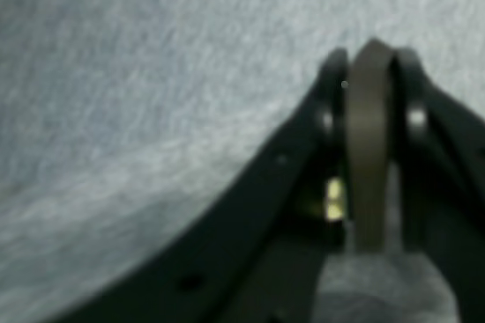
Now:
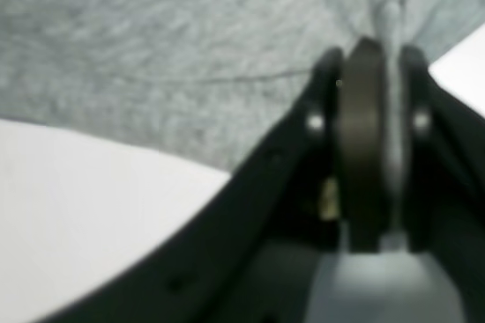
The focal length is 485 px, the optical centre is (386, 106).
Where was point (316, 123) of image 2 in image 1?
on the gripper
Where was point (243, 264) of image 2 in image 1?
on the gripper
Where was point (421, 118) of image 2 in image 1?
on the gripper
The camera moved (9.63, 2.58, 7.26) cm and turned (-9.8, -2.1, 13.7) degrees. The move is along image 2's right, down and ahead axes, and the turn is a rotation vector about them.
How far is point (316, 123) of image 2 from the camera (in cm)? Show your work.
Match in image 1: it moves with the camera, so can't triangulate
Depth ≈ 9.2 cm
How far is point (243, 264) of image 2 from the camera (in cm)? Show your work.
Match in image 1: it moves with the camera, so can't triangulate
Depth ≈ 6.2 cm
